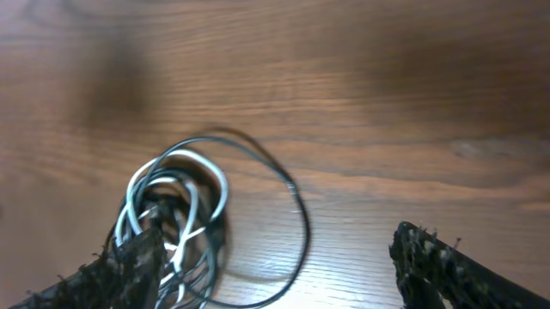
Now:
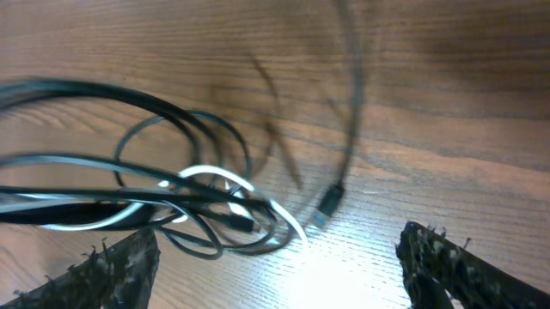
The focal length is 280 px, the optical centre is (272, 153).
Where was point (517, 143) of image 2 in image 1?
[392, 162]
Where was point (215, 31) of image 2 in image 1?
[160, 85]
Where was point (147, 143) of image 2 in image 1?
[98, 188]
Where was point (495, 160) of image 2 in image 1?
[380, 176]
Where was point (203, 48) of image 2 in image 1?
[150, 100]
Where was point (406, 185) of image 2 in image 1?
[322, 202]
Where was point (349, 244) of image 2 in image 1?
[284, 258]
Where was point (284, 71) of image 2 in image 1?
[221, 117]
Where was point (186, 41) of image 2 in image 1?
[134, 94]
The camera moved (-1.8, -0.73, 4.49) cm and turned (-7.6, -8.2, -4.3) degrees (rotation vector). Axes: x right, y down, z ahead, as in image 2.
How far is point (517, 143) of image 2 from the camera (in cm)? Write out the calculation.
Match in image 1: (392, 162)
Lens distortion: small
With the camera's turn undone = (392, 162) rotated by (7.6, 8.2, 4.3) degrees = (444, 135)
Disparity in x = 444 − 517 = -73 px
Pixels from centre = 444 − 272 = 172 px
Depth = (focal length × move right − pixels from centre × move ahead) / disparity = (280 × (-1.8) − 172 × 4.49) / (-73) = (-504 − 772.28) / (-73) = -1276.28 / (-73) = 17.5 cm
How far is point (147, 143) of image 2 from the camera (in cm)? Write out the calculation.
Match in image 1: (98, 188)
Lens distortion: small
With the camera's turn undone = (98, 188) rotated by (7.6, 8.2, 4.3) degrees = (149, 139)
Disparity in y = 139 − 143 = -4 px, too small to triangulate
Depth ≈ 31.9 cm
